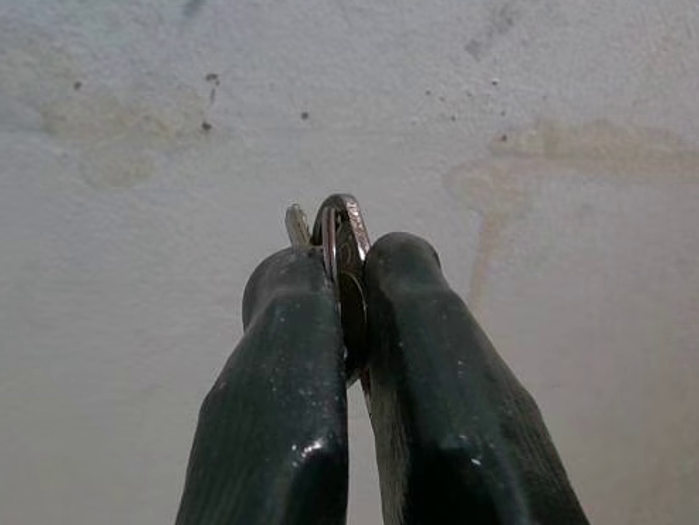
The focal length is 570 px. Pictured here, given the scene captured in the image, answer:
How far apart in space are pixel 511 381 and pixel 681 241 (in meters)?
0.363

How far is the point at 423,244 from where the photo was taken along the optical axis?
0.313ft

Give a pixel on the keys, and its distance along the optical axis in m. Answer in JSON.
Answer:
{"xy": [340, 229], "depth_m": 0.102}

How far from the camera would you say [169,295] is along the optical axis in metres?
0.337

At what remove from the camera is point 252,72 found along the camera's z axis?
285 millimetres

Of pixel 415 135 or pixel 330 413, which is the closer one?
pixel 330 413

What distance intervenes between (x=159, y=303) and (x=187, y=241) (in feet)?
0.150

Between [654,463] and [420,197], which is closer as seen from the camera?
[420,197]

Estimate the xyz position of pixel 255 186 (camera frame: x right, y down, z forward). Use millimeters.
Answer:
(-52, -42, 314)

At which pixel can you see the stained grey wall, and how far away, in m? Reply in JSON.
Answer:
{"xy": [71, 87], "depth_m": 0.274}

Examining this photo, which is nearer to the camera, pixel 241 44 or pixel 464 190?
pixel 241 44

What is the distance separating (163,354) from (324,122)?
176mm

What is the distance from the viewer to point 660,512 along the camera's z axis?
0.490 meters

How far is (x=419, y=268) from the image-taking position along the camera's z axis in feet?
0.280

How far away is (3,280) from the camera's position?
12.44 inches

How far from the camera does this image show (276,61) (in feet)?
0.931

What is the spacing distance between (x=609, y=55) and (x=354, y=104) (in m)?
0.138

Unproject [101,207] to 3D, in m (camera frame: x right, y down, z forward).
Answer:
(-0.137, -0.030, 0.306)

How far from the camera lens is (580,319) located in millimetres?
391
